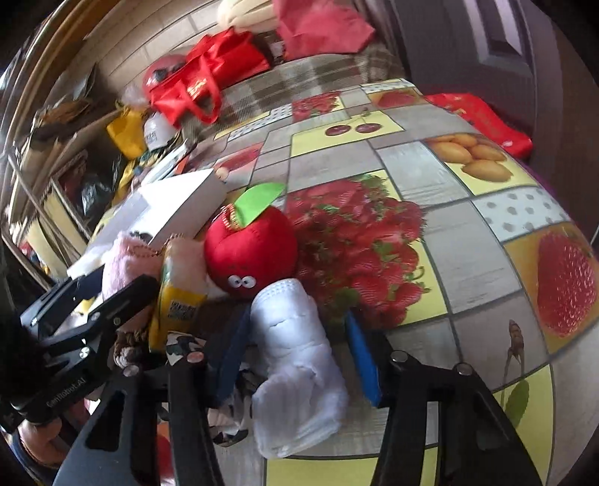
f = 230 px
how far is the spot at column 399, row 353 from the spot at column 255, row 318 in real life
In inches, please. 2.7 in
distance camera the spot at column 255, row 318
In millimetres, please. 110 mm
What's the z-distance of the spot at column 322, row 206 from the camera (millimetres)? 198 mm
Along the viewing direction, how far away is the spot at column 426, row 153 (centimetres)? 19.5 cm
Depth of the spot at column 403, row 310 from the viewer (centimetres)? 11.5 cm
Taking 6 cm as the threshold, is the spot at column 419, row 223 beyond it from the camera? yes
